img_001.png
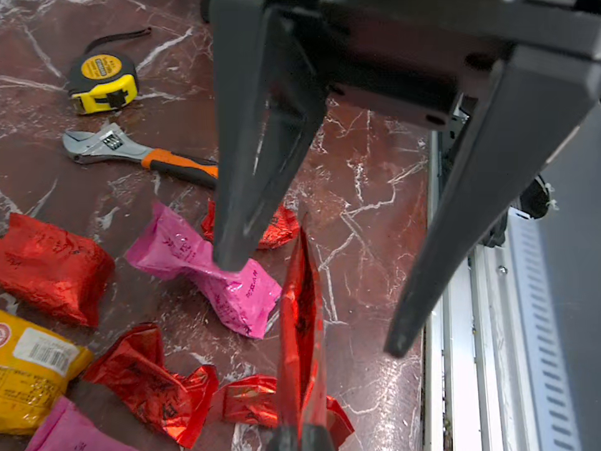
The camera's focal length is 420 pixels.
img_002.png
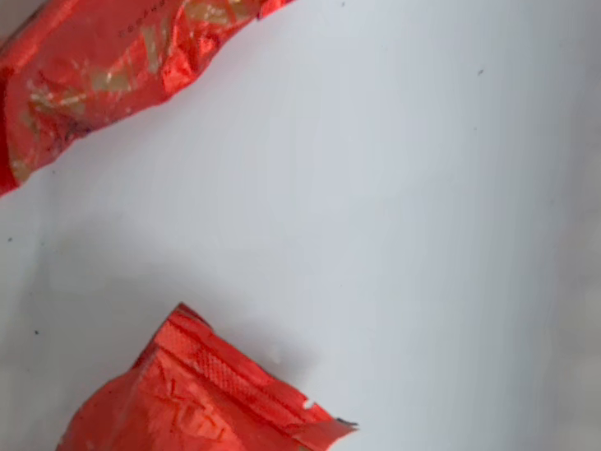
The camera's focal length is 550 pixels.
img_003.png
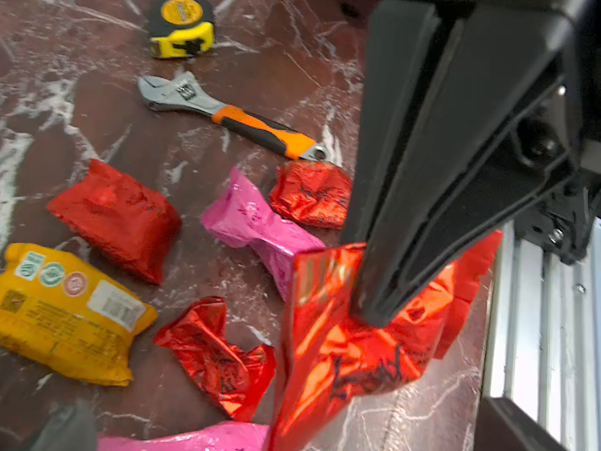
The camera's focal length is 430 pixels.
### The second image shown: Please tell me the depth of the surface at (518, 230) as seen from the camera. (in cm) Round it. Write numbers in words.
sixteen centimetres

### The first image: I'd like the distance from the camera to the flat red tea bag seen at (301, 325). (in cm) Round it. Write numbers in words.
twelve centimetres

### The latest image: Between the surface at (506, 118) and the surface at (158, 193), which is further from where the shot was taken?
the surface at (158, 193)

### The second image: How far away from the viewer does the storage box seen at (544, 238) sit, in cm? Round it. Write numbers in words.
sixteen centimetres

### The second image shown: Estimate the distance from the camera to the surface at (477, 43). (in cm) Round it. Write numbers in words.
seventeen centimetres

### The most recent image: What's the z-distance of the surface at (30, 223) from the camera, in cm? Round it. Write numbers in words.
thirty-four centimetres

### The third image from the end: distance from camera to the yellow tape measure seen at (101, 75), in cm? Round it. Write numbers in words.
forty-five centimetres

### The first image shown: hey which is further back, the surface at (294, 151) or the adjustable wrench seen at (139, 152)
the adjustable wrench seen at (139, 152)

